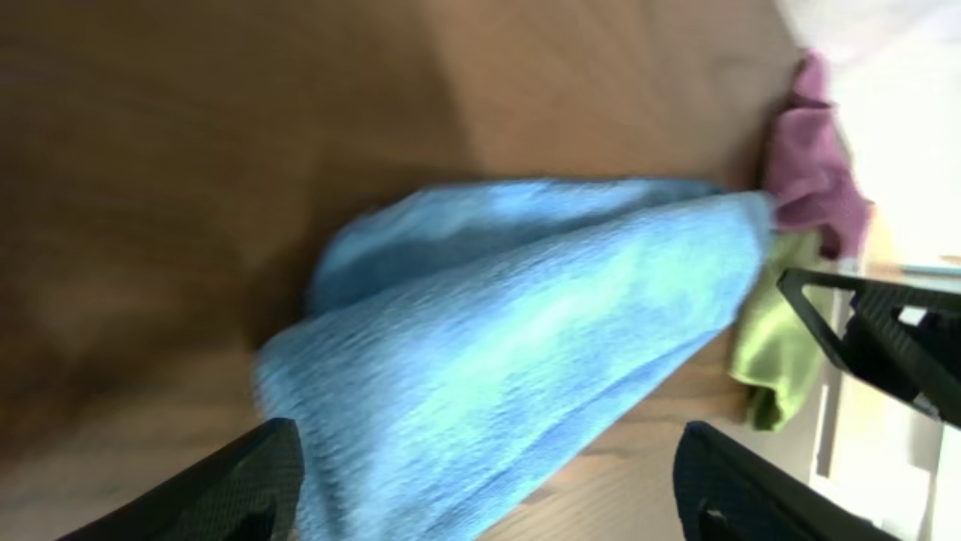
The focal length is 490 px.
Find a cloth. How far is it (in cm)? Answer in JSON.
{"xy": [515, 299], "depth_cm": 15.7}
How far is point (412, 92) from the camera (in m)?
0.15
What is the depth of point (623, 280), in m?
0.21
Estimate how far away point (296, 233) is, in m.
0.13
